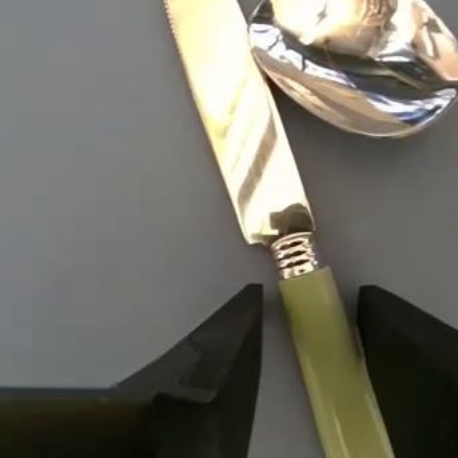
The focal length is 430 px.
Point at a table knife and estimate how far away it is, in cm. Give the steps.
Position in the image: (310, 342)
Opposite edges: (243, 233), (311, 208)
Size in the image = √((311 - 243)² + (233 - 208)²) = 72 px
Physical size ≈ 1.6 cm
Depth = focal length × physical size / size in the image = 430 × 1.6 / 72 = 9.6 cm
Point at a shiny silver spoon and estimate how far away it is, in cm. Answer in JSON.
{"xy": [361, 48], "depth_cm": 8.8}
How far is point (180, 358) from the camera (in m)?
0.066
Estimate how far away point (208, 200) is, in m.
0.098
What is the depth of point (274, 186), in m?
0.094
